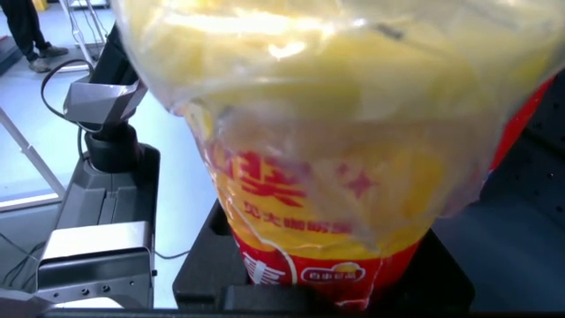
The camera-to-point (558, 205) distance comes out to 262 mm.
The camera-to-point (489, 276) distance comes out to 251 mm.
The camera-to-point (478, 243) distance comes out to 276 mm.
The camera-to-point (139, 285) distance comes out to 384 mm.
